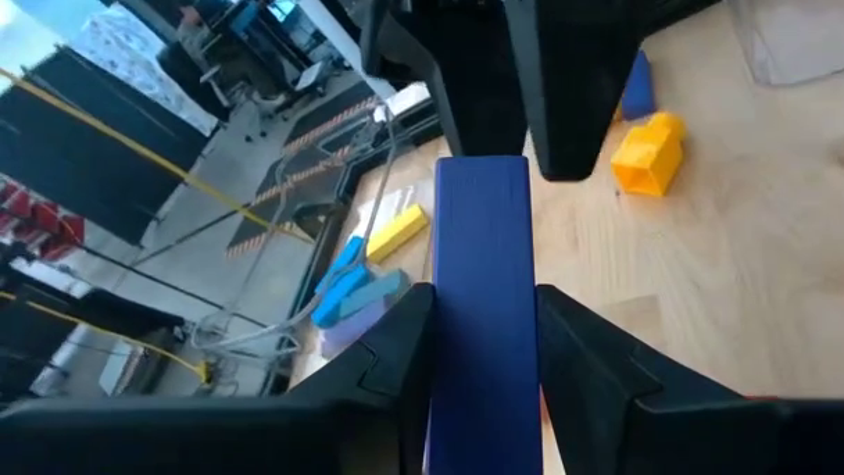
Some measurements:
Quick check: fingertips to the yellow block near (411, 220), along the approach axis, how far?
Around 13.0 inches to go.
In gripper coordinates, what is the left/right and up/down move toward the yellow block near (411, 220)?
You'd move 1.9 inches to the left and 3.5 inches down.
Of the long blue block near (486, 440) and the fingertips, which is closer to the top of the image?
The fingertips are closer to the top edge than the long blue block near (486, 440).
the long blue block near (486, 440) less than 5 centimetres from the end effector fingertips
Yes
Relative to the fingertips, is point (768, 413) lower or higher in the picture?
Point (768, 413) is lower in the picture.
